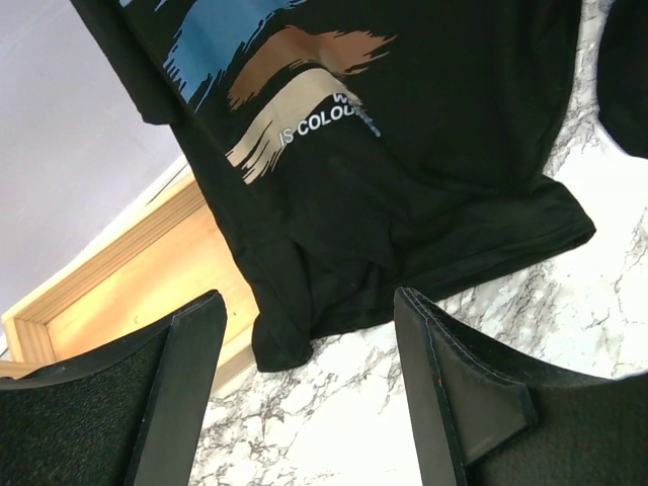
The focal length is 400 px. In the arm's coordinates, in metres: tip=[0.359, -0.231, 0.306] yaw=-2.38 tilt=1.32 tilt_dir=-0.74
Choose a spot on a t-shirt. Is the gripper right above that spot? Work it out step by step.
T-shirt: pixel (366, 142)
Where the gripper would land: (390, 382)
Error right in the image ≈ 0.006 m (as if seen from straight overhead; perspective puts the point's pixel left of the landing spot)
Error up in the image ≈ 0.199 m
Image right, in the arm's axes = (cos(yaw), sin(yaw)) = (cos(-2.38), sin(-2.38)) = (-0.724, -0.690)
Image up, in the arm's axes = (-sin(yaw), cos(yaw)) = (0.690, -0.724)
Move = error right × image right + error up × image up = 0.006 × (-0.724, -0.690) + 0.199 × (0.690, -0.724) = (0.133, -0.148) m
New position = tip + move = (0.359, -0.231) + (0.133, -0.148) = (0.492, -0.379) m
Distance to move = √(0.133² + (-0.148)²) = 0.199 m
Lined up (within 0.02 m)? 0.199 ≥ 0.02, so no
